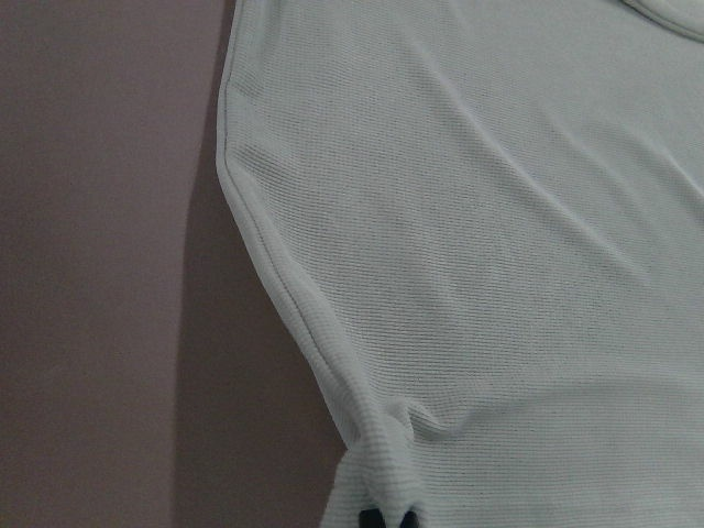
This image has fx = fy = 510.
Please compare pixel [175, 320] and pixel [494, 167] and say which is nearer to the camera. Reply in plain English.

Of pixel [175, 320] and pixel [494, 167], nearest the camera position is pixel [175, 320].

which is nearer, pixel [255, 333] or pixel [581, 287]
Reply in plain English.

Of pixel [581, 287] and pixel [255, 333], the one nearer the lens is pixel [255, 333].

From where this photo was taken, how far away is pixel [103, 378]? In cm, please. Reply in plain English.

The distance from the camera to pixel [103, 378] comes out to 20.9 centimetres.

What distance separates pixel [432, 106] from the camera? In cm, please. Reply in plain English.

Judging by eye, pixel [432, 106] is 29.8 centimetres from the camera.

